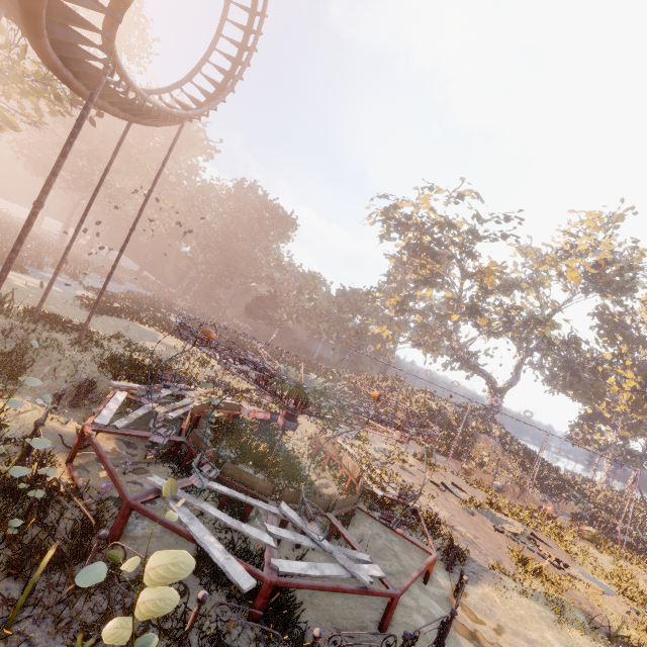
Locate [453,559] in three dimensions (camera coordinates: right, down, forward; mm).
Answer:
(4285, 7787, 10672)

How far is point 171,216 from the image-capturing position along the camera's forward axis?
67.1m

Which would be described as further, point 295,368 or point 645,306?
point 645,306

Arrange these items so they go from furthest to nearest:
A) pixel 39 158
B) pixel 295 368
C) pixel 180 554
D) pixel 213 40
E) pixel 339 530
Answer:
pixel 39 158, pixel 295 368, pixel 213 40, pixel 339 530, pixel 180 554

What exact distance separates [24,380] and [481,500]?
23.2 meters

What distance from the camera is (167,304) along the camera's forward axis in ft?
162

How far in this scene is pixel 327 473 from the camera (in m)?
14.1

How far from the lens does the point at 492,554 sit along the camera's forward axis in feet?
43.6

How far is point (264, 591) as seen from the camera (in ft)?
19.6

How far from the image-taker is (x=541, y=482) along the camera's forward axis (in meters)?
33.0

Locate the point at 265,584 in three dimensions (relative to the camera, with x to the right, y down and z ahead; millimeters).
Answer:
(-1077, 4841, 5992)

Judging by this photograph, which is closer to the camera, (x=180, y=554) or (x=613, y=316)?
(x=180, y=554)

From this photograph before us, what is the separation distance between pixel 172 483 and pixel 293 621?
4835 mm

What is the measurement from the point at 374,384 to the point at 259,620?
40636 mm

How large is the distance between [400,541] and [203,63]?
80.2 feet

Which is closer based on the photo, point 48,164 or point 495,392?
point 495,392

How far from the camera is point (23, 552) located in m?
5.35

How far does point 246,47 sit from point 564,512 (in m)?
46.1

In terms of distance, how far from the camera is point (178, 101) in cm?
1698

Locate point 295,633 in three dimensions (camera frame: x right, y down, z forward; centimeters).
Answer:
(-52, 578, 604)

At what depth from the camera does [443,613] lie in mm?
8664

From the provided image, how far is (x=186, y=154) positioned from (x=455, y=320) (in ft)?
199

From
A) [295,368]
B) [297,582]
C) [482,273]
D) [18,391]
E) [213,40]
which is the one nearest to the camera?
[297,582]
